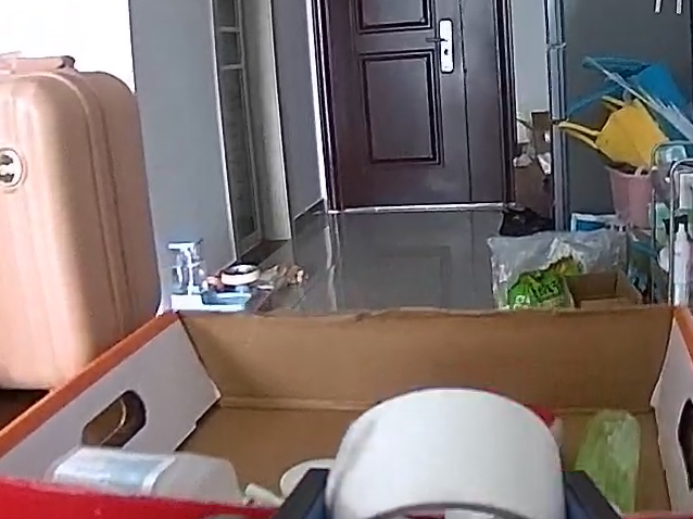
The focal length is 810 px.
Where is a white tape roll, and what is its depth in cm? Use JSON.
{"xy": [424, 457], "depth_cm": 12.1}
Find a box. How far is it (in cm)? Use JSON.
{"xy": [267, 394], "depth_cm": 52.6}
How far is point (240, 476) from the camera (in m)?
0.444
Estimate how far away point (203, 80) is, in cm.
326.4
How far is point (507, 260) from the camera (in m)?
2.848
